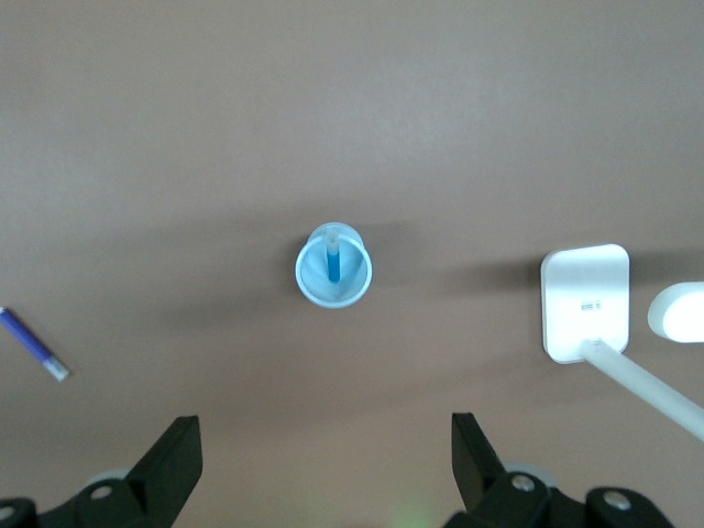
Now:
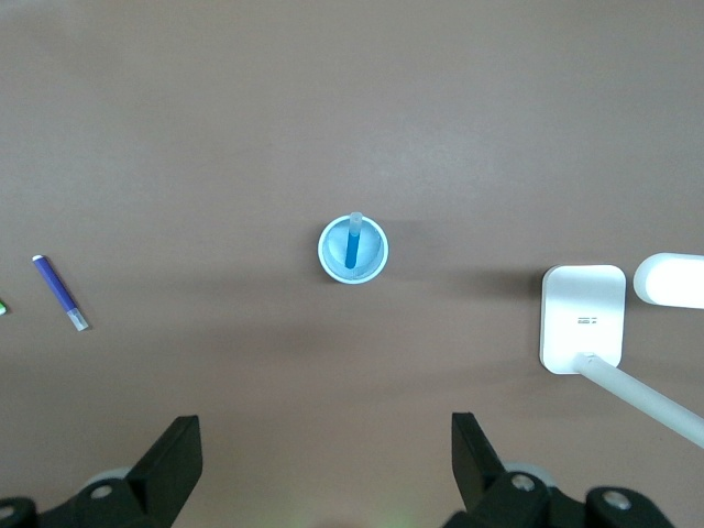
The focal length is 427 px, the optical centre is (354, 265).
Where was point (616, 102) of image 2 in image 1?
[608, 64]
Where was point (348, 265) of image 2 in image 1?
[332, 280]
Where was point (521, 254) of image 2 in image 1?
[516, 244]
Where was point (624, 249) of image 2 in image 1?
[625, 224]
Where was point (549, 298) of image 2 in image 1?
[549, 287]
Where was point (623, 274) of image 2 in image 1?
[625, 252]
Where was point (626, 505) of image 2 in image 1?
on the gripper
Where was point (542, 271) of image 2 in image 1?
[540, 258]
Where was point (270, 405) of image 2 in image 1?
[271, 427]
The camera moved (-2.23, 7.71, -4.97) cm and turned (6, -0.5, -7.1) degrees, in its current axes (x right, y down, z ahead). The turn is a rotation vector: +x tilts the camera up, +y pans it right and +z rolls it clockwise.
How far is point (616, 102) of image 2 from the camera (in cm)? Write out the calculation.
Same point in image 1: (608, 64)
Lens distortion: small
With the camera's turn undone = (608, 64) rotated by (-6, 0.5, 7.1) degrees = (623, 147)
Parallax in y = 147 - 102 = 45 px
Pixels from centre = 147 - 265 = -118 px
Depth = (focal length · move down - pixels from centre · move ahead) / parallax = (427 · 7.71 - (-118) · (-4.97)) / 45 = (3292.17 - 586.46) / 45 = 2705.71 / 45 = 60.1 cm
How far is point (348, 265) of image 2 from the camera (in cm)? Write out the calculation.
Same point in image 1: (332, 280)
Lens distortion: small
With the camera's turn undone = (332, 280) rotated by (-6, 0.5, 7.1) degrees = (331, 322)
Parallax in y = 322 - 265 = 57 px
Pixels from centre = 322 - 265 = 57 px
Depth = (focal length · move down - pixels from centre · move ahead) / parallax = (427 · 7.71 - 57 · (-4.97)) / 57 = (3292.17 - (-283.29)) / 57 = 3575.46 / 57 = 62.7 cm
